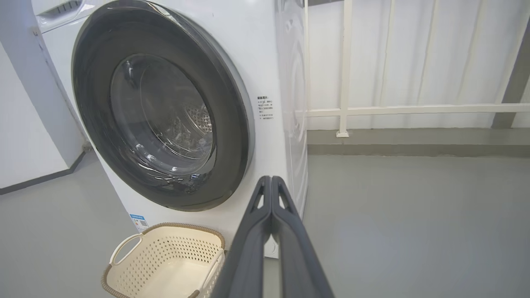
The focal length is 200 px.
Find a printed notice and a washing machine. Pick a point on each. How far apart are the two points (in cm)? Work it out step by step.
Printed notice: at (266, 108), depth ~ 37.2 cm
Washing machine: at (181, 70), depth ~ 36.8 cm
Gap in the image plane ~ 16.9 cm
Depth gap = 37.2 - 36.8 = 0.4 cm
Straight-line distance = sqrt(gap in the image plane**2 + depth gap**2) = sqrt(16.9**2 + 0.4**2) = 16.9 cm
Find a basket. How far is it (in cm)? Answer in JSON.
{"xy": [170, 267], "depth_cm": 59.1}
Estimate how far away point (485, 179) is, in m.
0.750
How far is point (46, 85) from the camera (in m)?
1.267
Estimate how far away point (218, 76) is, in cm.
32.9
